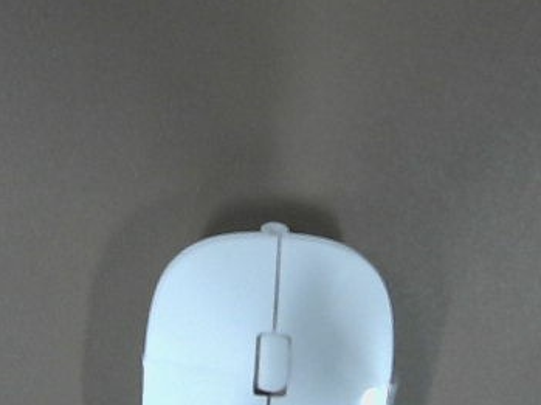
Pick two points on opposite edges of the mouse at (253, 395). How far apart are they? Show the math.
Physical size ≈ 5.0 cm
Opposite edges: (143, 395), (391, 395)
Size in pixels = 391 − 143 = 248 px
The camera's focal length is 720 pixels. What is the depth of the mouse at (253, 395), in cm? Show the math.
Distance = focal length × physical size / size in pixels = 720 × 5.0 / 248 = 14.5 cm
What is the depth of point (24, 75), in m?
0.130
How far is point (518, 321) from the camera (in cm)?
16.5
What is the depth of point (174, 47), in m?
0.127
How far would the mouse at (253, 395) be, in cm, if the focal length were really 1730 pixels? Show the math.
Distance = focal length × physical size / size in pixels = 1730 × 5.0 / 248 = 34.9 cm
